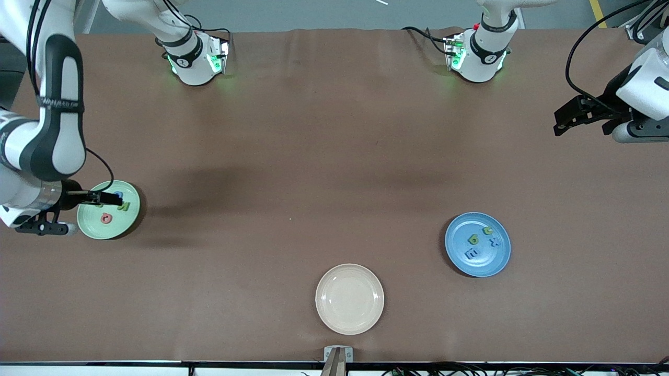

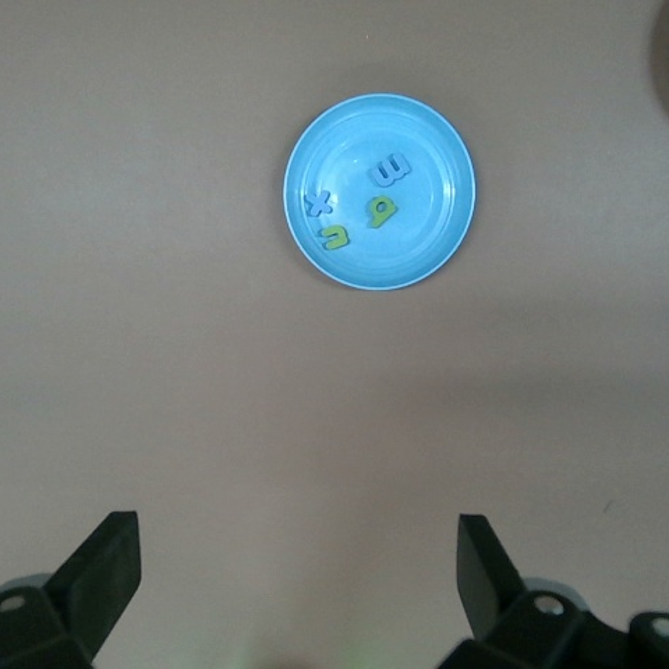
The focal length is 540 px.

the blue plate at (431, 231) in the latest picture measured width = 201 mm
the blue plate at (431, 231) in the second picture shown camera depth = 581 mm
